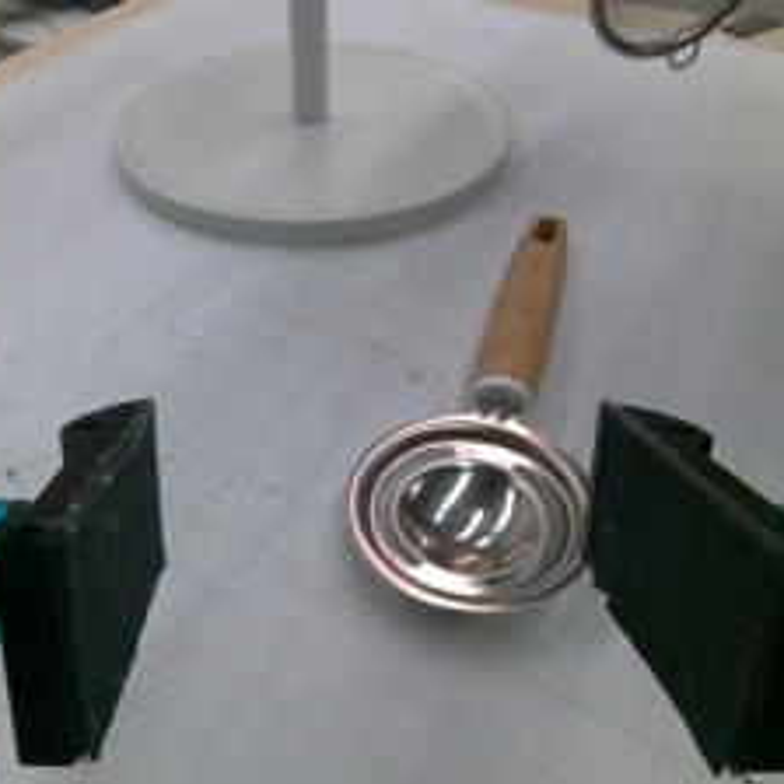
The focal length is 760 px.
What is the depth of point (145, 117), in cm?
40.7
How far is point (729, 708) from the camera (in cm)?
7.4
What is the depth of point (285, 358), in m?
0.290
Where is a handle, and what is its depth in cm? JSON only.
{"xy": [530, 292], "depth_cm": 28.3}
